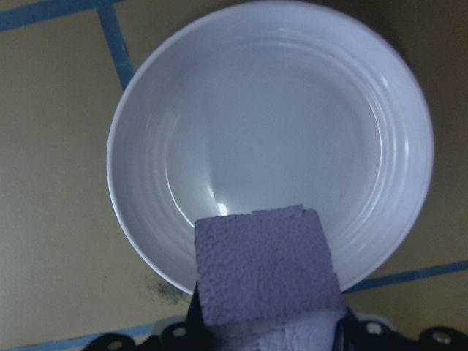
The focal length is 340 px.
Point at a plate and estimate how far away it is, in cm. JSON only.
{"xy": [272, 117], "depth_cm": 21.5}
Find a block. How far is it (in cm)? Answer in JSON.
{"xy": [265, 272], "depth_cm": 12.6}
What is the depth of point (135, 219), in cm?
21.8
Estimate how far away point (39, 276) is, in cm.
25.7
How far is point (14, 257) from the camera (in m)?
0.250
